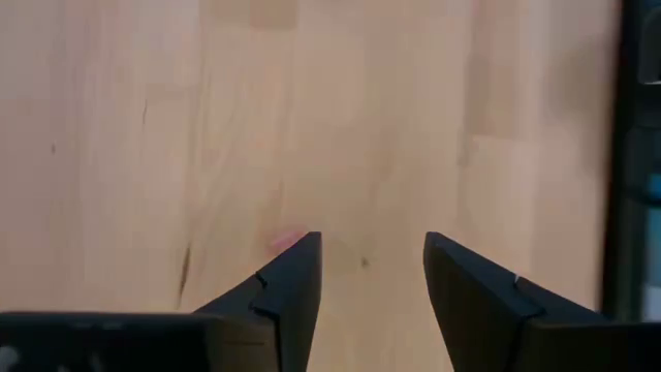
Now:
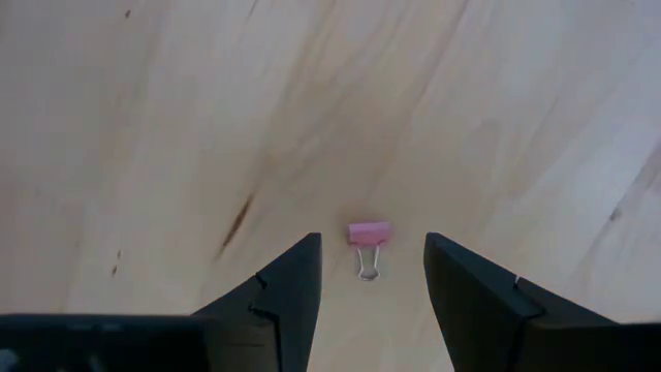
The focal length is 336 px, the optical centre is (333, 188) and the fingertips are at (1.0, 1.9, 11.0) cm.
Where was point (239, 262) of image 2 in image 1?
[200, 296]
